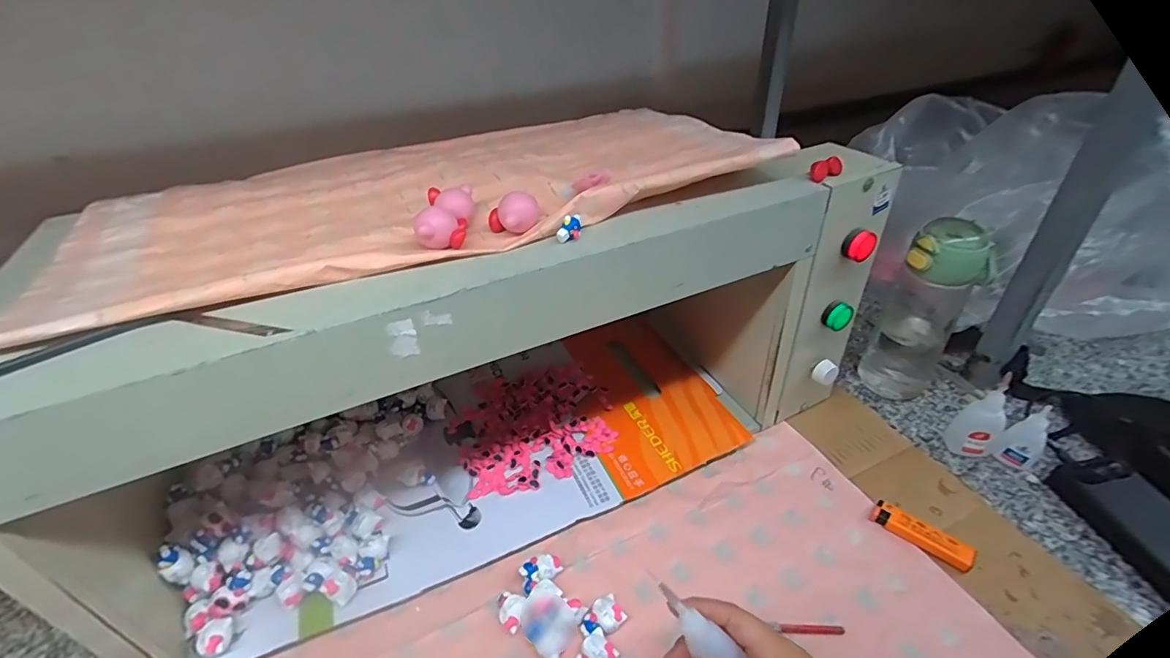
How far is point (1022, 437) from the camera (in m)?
0.507
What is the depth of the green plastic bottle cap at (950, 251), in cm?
53.1
